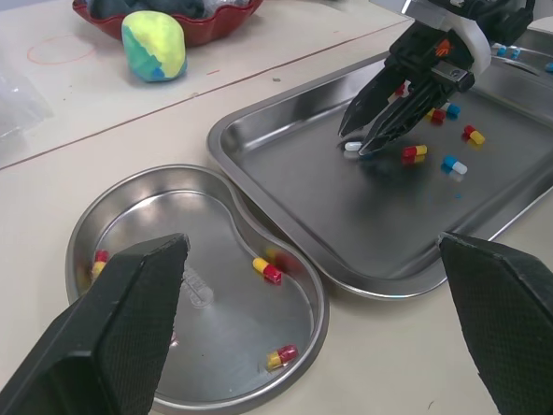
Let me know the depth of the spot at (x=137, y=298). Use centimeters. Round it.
Roughly 7 centimeters from the viewpoint.
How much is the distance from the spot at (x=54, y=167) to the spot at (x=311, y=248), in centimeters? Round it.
My estimate is 23 centimeters.
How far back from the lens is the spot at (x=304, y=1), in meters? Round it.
Looks like 0.56 meters.
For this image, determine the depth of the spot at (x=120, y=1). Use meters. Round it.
About 0.40 meters.
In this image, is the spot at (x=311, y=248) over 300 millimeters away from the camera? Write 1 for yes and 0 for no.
0
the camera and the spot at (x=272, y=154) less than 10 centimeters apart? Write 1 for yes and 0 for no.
0
